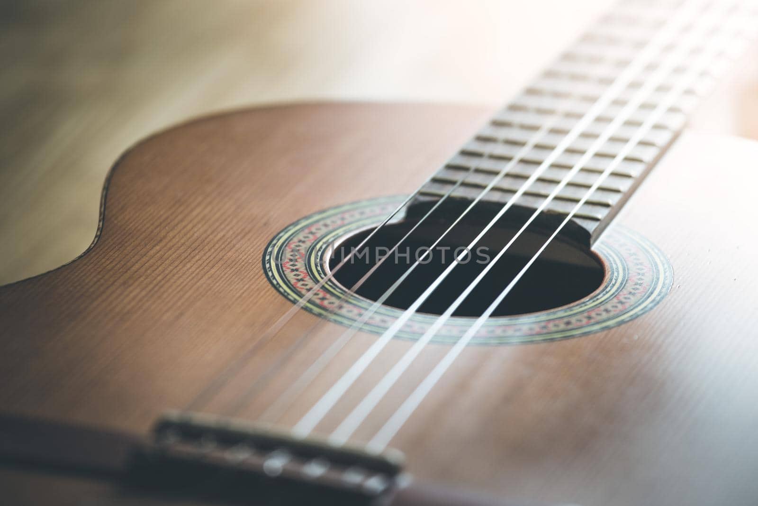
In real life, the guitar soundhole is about 3.3 in long.
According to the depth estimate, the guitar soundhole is 15.9 in from the camera.
